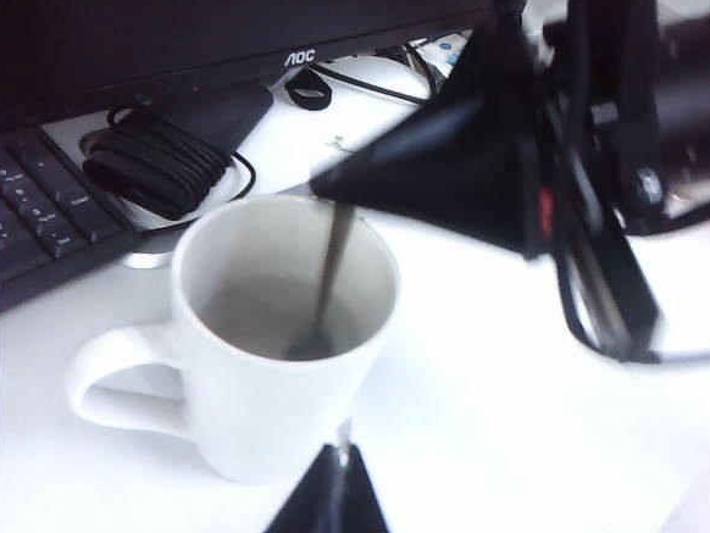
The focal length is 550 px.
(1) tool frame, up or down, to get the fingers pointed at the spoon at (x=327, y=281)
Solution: down
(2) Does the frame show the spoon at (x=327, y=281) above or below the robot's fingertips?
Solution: above
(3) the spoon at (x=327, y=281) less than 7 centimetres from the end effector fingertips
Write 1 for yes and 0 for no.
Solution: 0
